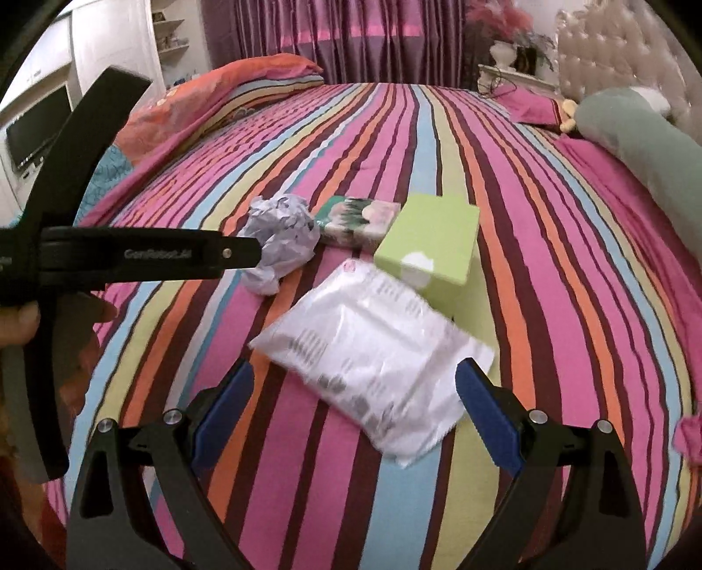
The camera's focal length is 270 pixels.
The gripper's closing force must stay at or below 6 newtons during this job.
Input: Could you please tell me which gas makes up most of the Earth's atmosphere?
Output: Nitrogen
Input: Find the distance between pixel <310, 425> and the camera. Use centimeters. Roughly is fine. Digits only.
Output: 14
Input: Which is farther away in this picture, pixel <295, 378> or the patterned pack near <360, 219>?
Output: patterned pack near <360, 219>
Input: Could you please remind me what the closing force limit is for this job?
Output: 6 newtons
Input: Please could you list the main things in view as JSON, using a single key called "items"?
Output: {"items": ["gripper", "hand", "striped bed cover", "white packet", "green box", "small patterned box", "crumpled ball", "curtains", "headboard", "vase"]}
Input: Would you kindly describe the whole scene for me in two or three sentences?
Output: A hand-held gripper with two dark jaws and blue pads reaches over a bed with a colourful striped cover. A white packet, a green box, a small patterned box and a crumpled ball lie together on it. Behind them are purple curtains, white furniture and a tufted headboard.
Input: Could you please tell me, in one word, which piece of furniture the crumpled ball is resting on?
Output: Bed
